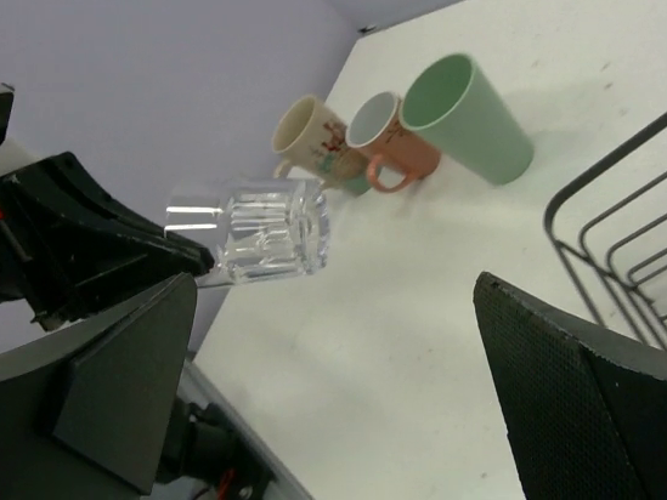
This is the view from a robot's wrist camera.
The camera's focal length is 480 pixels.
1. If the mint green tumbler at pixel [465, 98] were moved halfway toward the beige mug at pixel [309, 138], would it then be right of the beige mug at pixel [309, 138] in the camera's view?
yes
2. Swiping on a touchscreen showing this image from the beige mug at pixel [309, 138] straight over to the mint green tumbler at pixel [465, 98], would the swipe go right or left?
right
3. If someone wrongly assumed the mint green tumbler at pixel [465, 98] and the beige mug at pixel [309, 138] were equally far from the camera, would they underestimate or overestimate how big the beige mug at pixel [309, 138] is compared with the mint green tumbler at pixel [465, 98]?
underestimate
